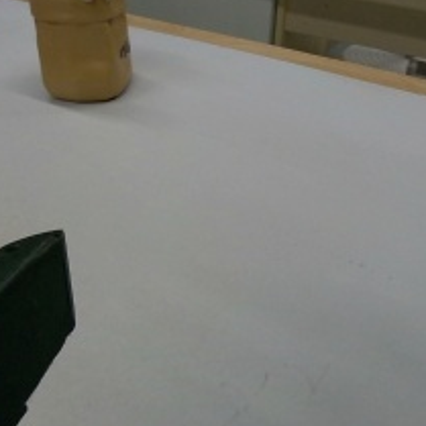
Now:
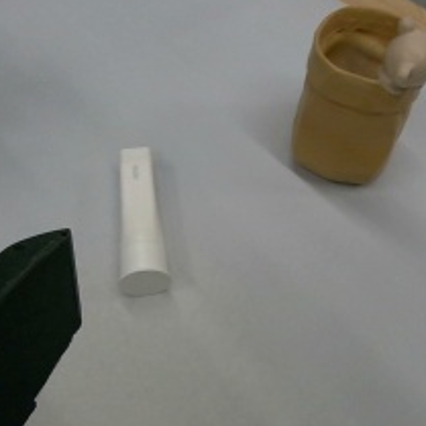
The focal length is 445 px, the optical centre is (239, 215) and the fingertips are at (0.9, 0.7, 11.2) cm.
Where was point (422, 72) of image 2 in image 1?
out of view
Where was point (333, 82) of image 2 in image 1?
[41, 5]
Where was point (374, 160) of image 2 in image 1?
[106, 71]
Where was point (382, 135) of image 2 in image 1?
[100, 43]
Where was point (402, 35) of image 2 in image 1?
out of view
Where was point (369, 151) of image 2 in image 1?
[99, 64]
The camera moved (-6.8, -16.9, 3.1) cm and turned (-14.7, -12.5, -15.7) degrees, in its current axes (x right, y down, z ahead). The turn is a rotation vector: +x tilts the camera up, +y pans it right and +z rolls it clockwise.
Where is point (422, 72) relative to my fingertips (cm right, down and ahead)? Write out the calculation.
Match in image 1: out of view, so can't triangulate
Depth: about 21.3 cm
Right of the camera = (x - centre x) * depth / focal length = (422 - 239) * 21.3 / 445 = 8.8 cm
Down from the camera = (y - centre y) * depth / focal length = (72 - 215) * 21.3 / 445 = -6.8 cm
Offset = (right, down, depth) - fingertips = (8.8, -6.8, 21.3) - (0.9, 0.7, 11.2) = (7.9, -7.5, 10.1) cm
Would the fingertips close on that exact spot? no
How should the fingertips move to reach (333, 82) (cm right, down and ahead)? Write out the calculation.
Match in image 1: (41, 5)
Lens distortion: small
With the camera's turn undone = (41, 5) rotated by (14.7, 12.5, 15.7) degrees = (209, -179)
Shift in y = -179 - 82 = -261 px
Pixels from centre = -179 - 215 = -394 px
Depth = (focal length * move down - pixels from centre * move ahead) / shift = (445 * (-16.9) - (-394) * 3.1) / (-261) = (-7520.5 - (-1221.4)) / (-261) = -6299.1 / (-261) = 24.1 cm
Right of the camera = (x - centre x) * depth / focal length = (333 - 239) * 24.1 / 445 = 5.1 cm
Down from the camera = (y - centre y) * depth / focal length = (82 - 215) * 24.1 / 445 = -7.2 cm
Offset = (right, down, depth) - fingertips = (5.1, -7.2, 24.1) - (0.9, 0.7, 11.2) = (4.2, -7.9, 12.9) cm
Would the fingertips close on that exact spot? no
